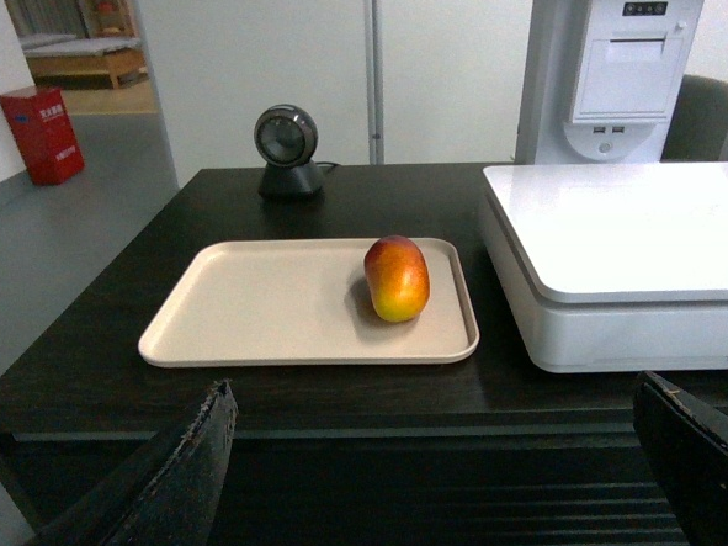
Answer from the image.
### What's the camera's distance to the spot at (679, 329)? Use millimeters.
355 mm

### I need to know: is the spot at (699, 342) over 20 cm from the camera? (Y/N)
Y

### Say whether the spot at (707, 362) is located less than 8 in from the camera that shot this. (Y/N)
N

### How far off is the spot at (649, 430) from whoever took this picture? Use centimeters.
8.3 cm

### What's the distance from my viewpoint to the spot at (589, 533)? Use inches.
16.8 in

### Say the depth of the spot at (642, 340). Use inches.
14.2 in

